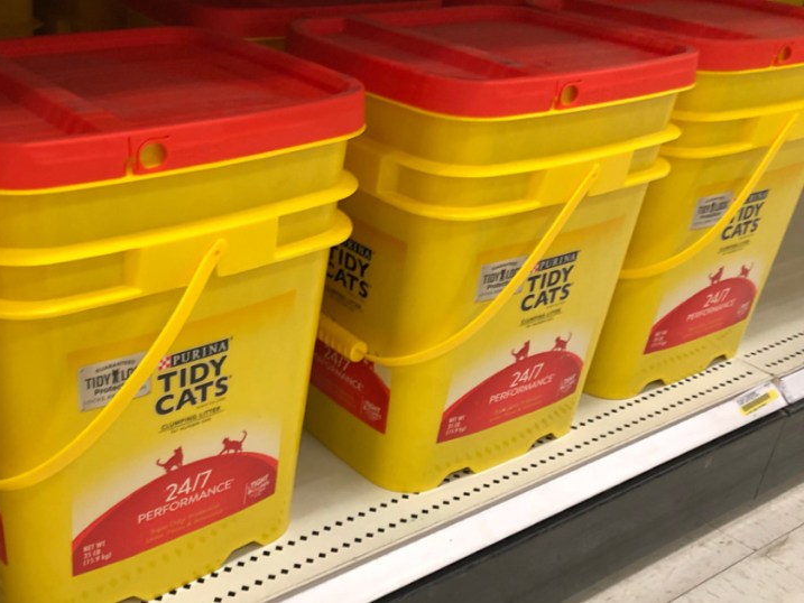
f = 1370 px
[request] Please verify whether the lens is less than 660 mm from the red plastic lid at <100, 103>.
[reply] No.
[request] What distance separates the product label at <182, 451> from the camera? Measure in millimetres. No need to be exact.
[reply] 1041
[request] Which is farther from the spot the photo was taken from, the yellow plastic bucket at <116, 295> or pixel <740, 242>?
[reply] pixel <740, 242>
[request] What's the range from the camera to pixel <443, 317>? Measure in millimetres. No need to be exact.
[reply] 1135
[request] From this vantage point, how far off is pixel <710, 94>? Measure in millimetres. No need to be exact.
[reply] 1234
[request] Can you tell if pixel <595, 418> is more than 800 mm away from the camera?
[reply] Yes.
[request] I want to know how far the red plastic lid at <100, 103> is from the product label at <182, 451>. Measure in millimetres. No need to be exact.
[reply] 267
